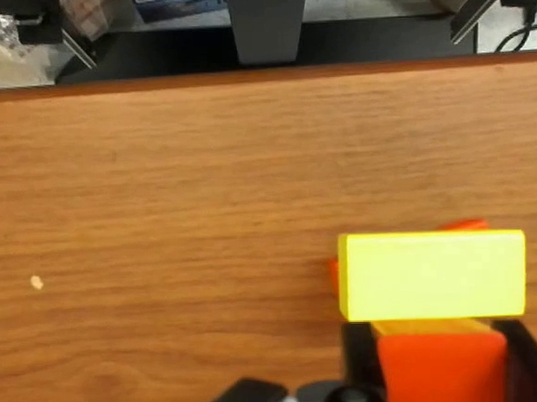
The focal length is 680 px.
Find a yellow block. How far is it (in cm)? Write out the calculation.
Pixel: (434, 276)
Edge pixels: (339, 279), (525, 272)
Span in the image = √((525 - 339)² + (279 - 272)²) = 186 px
Real span ≈ 5.1 cm
Distance = focal length · real span / span in the image = 680 · 5.1 / 186 = 18.6 cm
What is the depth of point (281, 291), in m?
0.285
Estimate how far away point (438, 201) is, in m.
0.288
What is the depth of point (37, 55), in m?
0.928
